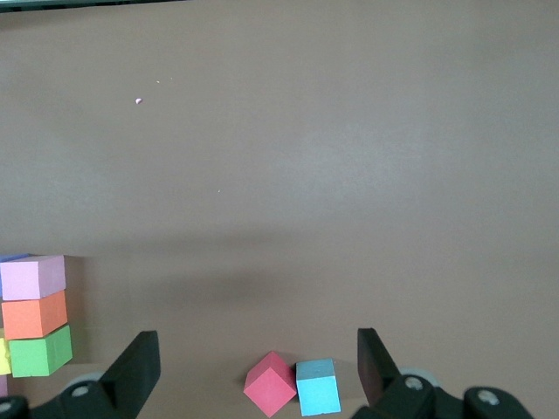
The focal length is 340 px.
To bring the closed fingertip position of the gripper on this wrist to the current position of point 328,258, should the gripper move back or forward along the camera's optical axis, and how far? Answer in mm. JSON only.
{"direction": "forward", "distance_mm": 398}

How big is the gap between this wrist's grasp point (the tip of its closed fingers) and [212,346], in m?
0.460

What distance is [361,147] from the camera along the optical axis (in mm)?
551

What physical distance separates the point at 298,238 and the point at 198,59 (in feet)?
1.108

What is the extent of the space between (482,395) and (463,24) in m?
0.608

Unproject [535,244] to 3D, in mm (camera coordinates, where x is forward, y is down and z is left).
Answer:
(548, 56, -417)

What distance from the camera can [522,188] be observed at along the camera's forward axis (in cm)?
54.5

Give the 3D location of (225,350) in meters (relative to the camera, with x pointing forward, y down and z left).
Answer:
(0.576, 0.239, 0.095)

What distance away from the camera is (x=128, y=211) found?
1.874 ft

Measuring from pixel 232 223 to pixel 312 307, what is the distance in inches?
7.62

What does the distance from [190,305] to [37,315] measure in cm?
23.3

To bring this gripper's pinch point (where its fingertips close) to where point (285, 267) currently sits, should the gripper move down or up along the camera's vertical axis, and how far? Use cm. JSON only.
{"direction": "down", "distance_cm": 3.5}

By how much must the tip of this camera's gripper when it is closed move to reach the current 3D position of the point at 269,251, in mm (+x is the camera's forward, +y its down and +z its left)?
(402, 9, 9)

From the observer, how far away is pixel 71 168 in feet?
1.872

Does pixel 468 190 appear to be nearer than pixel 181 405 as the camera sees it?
Yes

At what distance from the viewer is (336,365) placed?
1.872 feet

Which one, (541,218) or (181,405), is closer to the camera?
(541,218)

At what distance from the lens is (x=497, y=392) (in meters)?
0.096

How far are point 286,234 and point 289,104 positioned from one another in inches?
8.41

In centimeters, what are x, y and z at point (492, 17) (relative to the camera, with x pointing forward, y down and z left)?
(53.2, -30.8, -33.5)

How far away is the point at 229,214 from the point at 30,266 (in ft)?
1.043

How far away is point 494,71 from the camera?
53.7 centimetres

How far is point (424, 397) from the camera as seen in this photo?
9.7 centimetres

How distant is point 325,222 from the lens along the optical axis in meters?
0.560
